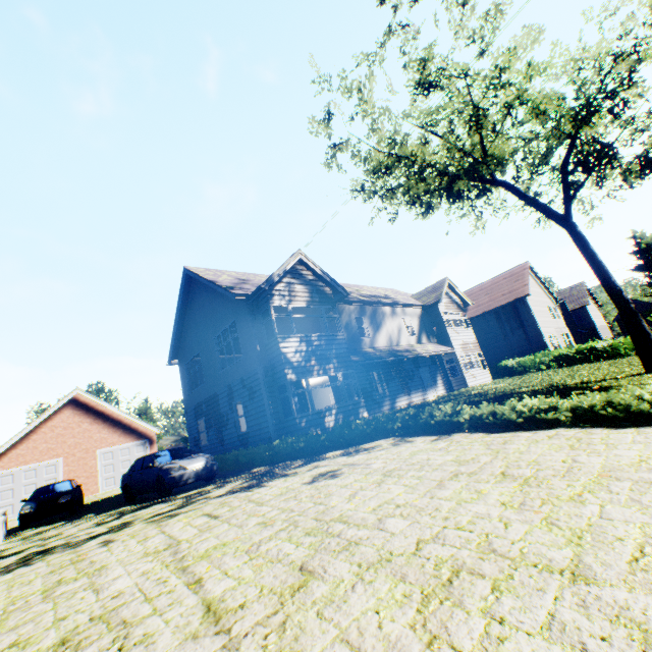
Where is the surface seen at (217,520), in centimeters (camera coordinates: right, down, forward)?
(-193, 345, 580)

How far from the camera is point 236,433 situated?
16.1 metres

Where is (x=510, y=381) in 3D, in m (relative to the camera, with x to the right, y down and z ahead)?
(12.78, 3.84, 22.53)

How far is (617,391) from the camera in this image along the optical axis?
9.62 meters

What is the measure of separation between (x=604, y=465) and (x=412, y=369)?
1695 centimetres

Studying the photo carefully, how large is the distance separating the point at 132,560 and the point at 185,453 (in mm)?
8688

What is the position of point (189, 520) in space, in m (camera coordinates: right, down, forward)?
(-2.55, 3.64, 6.12)

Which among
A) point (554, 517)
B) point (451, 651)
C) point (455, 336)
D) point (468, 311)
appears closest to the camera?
point (451, 651)

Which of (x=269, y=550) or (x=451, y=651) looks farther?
(x=269, y=550)

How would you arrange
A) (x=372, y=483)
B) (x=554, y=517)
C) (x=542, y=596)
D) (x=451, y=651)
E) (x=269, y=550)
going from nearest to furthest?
(x=451, y=651) → (x=542, y=596) → (x=554, y=517) → (x=269, y=550) → (x=372, y=483)

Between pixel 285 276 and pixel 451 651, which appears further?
pixel 285 276

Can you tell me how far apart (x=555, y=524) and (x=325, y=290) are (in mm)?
14703

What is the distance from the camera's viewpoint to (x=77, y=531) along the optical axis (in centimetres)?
855

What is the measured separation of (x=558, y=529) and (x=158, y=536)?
589 centimetres

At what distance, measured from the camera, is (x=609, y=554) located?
279cm

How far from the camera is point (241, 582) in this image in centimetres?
354

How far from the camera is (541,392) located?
12.1 meters

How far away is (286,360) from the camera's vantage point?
14109mm

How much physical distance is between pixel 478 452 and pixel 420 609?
191 inches

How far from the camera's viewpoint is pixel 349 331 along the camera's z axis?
754 inches

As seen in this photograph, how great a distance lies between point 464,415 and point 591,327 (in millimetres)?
55037

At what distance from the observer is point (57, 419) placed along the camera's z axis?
23719 mm

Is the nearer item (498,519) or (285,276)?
(498,519)
